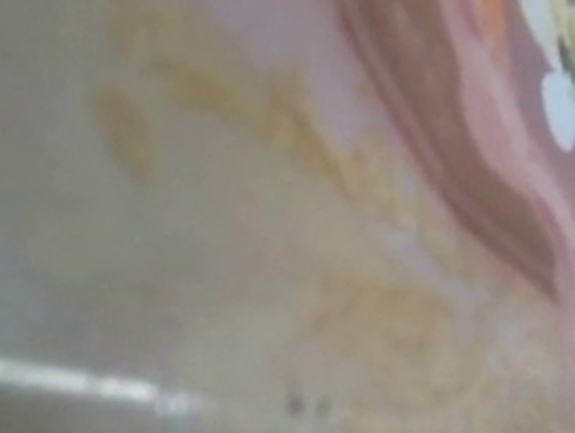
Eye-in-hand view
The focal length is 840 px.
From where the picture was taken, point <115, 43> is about 4 cm away.
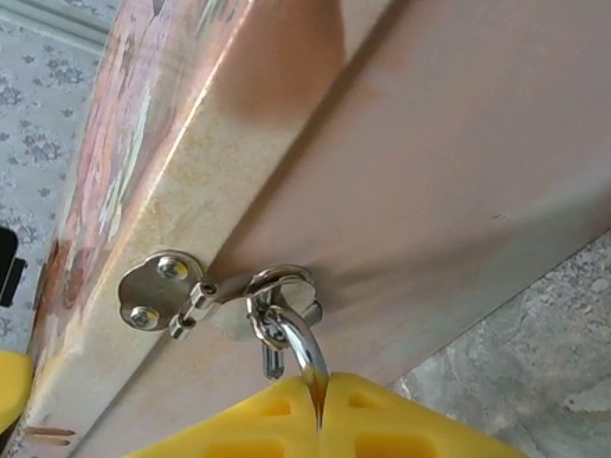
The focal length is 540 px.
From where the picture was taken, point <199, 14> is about 8 cm away.
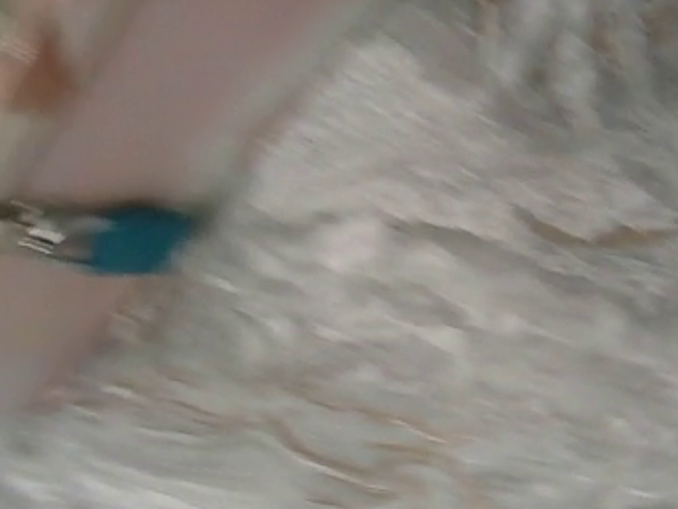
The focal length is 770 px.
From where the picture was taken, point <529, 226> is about 19 cm away.
